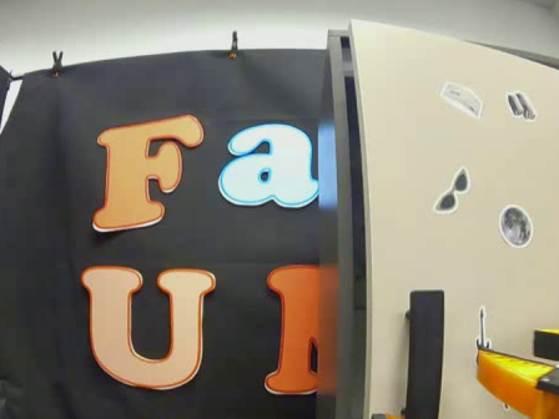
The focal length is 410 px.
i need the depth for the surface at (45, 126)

Around 37.0 in.

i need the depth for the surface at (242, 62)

Around 41.1 in.

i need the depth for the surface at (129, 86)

Around 39.9 in.

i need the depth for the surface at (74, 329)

Around 31.0 in.

